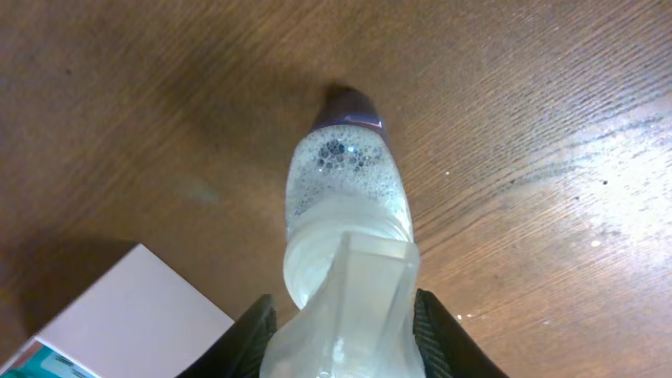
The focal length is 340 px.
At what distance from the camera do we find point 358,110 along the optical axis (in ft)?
0.64

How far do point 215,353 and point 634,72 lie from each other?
0.802 ft

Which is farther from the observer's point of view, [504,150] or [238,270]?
[238,270]

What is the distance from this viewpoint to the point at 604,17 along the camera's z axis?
6.98 inches

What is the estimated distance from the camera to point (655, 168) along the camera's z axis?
8.14 inches

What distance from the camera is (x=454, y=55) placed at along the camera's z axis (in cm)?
19.0

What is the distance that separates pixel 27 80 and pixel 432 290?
309 mm

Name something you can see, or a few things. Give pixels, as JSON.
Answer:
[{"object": "bottle", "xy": [347, 205]}]

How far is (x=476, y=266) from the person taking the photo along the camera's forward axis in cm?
24.5

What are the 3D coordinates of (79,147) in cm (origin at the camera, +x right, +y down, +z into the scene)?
(-17.4, -2.8, 23.2)

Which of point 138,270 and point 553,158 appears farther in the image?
point 138,270

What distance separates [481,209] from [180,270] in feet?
0.75

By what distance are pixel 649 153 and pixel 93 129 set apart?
35.2cm

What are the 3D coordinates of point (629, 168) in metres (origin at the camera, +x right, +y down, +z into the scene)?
(0.183, -0.012, 0.208)

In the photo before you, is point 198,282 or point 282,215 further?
point 198,282

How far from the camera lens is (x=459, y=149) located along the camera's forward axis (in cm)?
21.2

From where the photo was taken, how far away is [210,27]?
0.20 metres

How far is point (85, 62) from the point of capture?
0.684 feet
